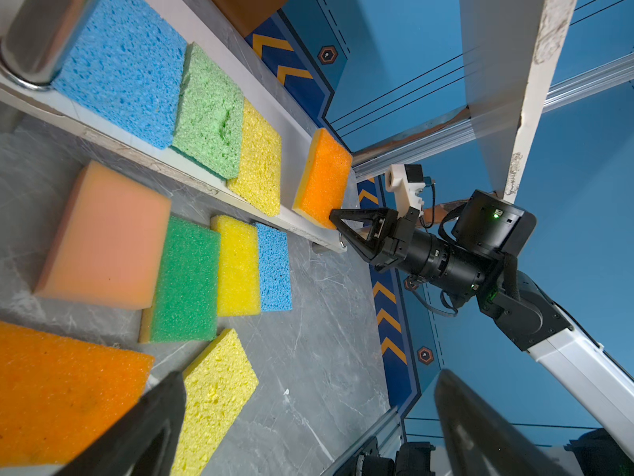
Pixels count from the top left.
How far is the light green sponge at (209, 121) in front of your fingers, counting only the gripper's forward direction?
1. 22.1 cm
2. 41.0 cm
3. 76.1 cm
1
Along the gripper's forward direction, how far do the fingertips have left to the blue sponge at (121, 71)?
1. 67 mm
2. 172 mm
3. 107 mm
2
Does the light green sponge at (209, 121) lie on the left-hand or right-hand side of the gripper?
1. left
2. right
1
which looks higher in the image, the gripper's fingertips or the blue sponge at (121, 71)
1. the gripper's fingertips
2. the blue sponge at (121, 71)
2
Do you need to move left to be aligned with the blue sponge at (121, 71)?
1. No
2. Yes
2
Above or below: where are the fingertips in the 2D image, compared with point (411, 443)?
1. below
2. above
2
